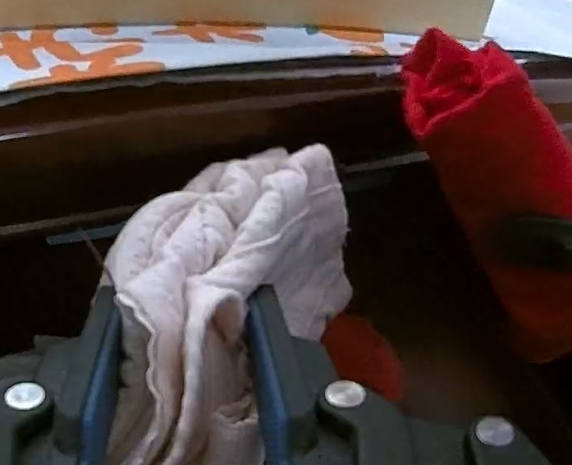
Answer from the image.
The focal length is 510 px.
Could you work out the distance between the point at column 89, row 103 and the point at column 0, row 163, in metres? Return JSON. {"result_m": 0.032}
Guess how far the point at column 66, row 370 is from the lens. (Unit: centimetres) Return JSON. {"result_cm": 8.3}
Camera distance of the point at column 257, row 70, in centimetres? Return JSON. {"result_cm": 16.4}
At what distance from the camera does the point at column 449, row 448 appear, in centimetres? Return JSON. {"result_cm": 7.5}
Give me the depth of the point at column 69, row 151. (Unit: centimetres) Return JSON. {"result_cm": 13.8}
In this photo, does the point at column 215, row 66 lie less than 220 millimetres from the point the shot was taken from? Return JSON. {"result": true}
